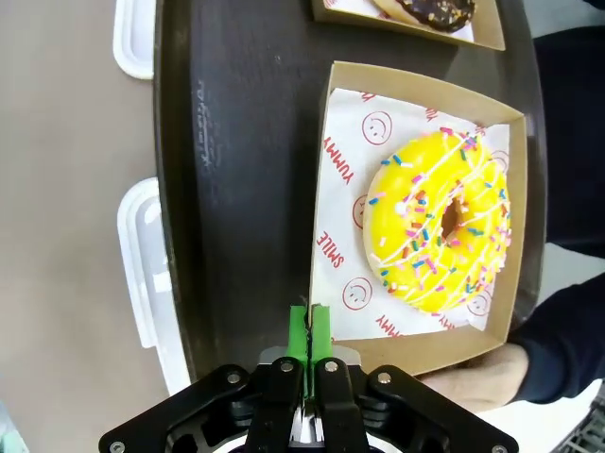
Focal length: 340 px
Pixel (58, 355) sits 324 mm from the camera.
Seen from the camera, pixel (424, 226) lies at a depth of 179 mm.
The vector from pixel (359, 36) to pixel (424, 226) has a length of 120 mm.
Along the camera's viewing axis, pixel (72, 368) is 332 mm out.
Relative to the camera, pixel (359, 36) sits at a depth of 181 mm.
